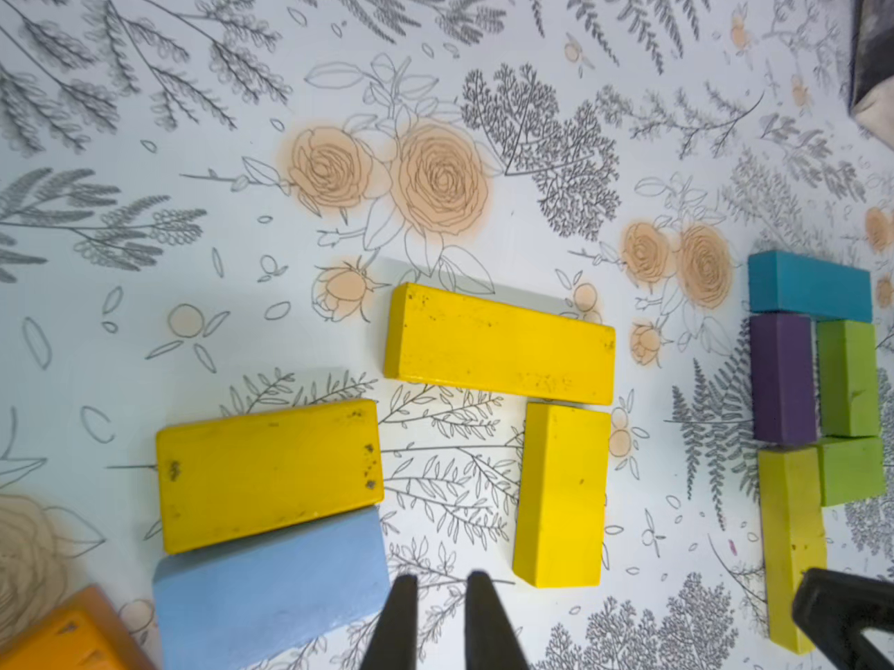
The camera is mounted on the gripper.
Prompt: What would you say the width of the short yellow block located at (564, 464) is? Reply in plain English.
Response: The true width of the short yellow block located at (564, 464) is 3.2 cm.

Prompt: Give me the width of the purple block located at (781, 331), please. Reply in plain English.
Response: Width-wise, the purple block located at (781, 331) comes in at 3.2 cm.

